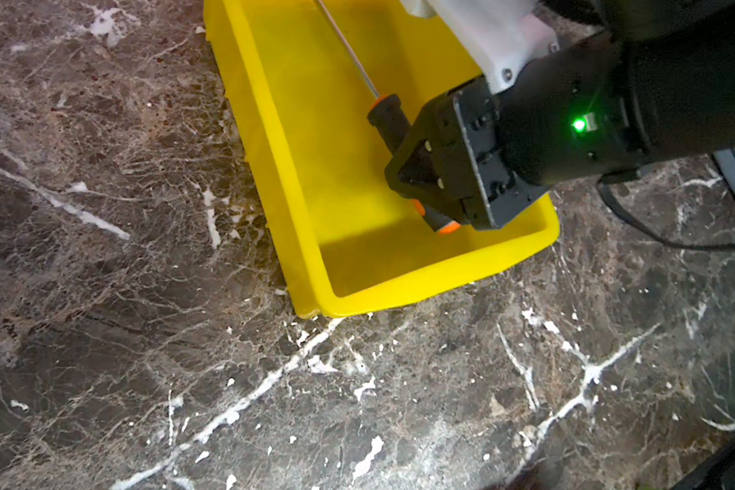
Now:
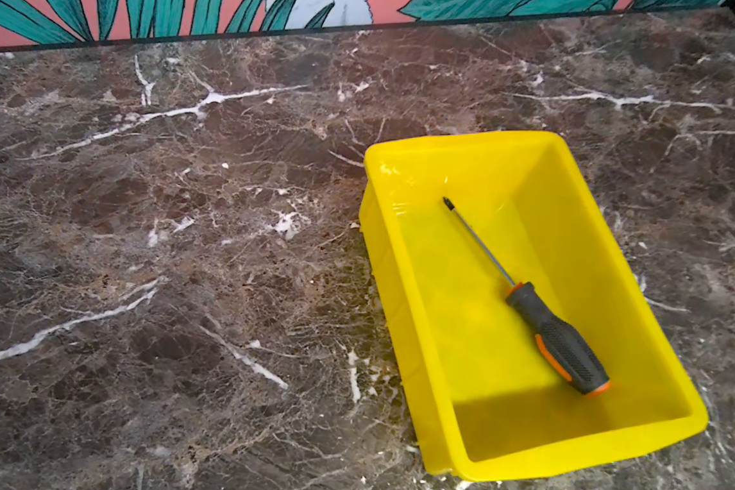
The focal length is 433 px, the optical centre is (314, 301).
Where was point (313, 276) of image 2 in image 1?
[151, 98]
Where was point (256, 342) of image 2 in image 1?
[80, 185]
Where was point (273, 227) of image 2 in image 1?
[87, 28]
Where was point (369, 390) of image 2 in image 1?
[231, 234]
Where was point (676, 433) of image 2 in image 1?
[531, 247]
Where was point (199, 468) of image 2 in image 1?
[22, 343]
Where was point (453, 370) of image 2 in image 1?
[321, 203]
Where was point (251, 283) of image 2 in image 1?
[64, 107]
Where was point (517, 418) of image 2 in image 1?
[389, 250]
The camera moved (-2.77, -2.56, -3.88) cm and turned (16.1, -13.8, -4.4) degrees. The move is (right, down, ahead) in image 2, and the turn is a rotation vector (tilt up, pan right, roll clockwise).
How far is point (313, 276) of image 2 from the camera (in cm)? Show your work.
Same point in image 1: (151, 98)
Lens distortion: small, but non-square pixels can throw off triangulation
Depth by eye ~ 37.7 cm
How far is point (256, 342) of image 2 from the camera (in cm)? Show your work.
Same point in image 1: (80, 185)
Lens distortion: small
Corrected for the turn = (80, 185) rotated by (-16.1, 13.8, 4.4) degrees = (211, 303)
Shift in x = 211 - 256 = -45 px
Pixels from centre = 211 - 314 = -103 px
Depth = (focal length * move right - pixels from centre * move ahead) / shift = (433 * (-2.77) - (-103) * (-3.88)) / (-45) = (-1199.41 - 399.64) / (-45) = -1599.05 / (-45) = 35.5 cm
